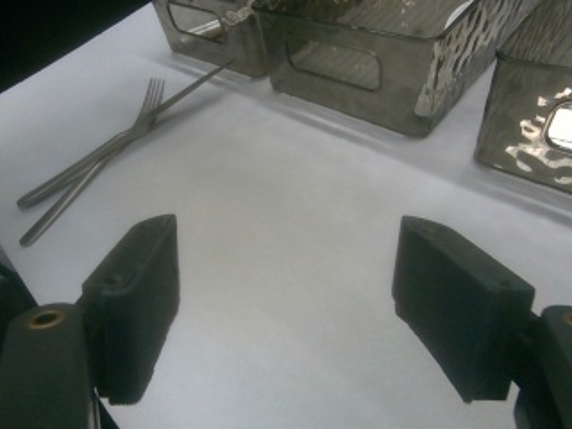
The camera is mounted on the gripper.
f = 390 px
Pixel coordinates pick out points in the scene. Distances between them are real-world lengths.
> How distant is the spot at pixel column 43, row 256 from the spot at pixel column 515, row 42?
33.8 centimeters
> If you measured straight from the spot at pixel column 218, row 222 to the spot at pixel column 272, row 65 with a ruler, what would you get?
15.1 centimeters
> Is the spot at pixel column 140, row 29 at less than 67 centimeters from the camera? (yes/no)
yes
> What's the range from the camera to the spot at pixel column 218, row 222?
27.2 centimeters
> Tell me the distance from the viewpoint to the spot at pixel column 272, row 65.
33.3 centimeters
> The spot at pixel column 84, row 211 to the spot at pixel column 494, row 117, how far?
29.7 centimeters
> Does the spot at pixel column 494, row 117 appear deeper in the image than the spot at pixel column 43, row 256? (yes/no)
no
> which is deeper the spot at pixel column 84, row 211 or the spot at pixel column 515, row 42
the spot at pixel column 84, row 211
